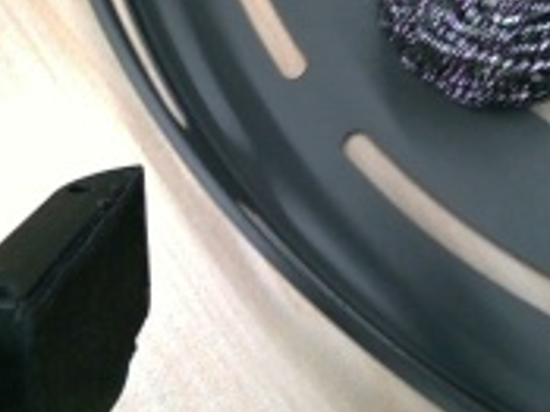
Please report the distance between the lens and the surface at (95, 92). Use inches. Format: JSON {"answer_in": 7.4}
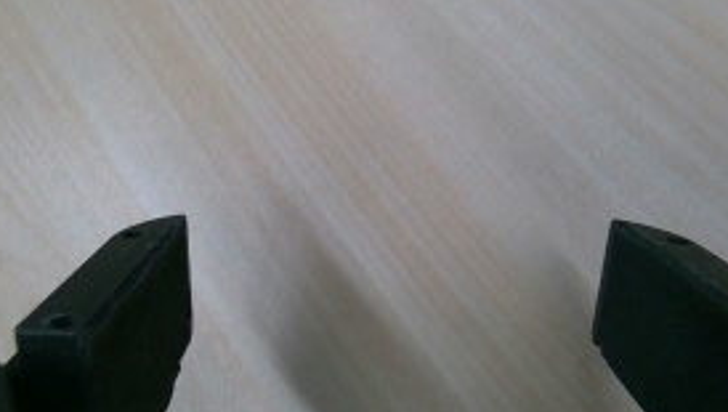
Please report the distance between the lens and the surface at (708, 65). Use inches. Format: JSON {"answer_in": 4.8}
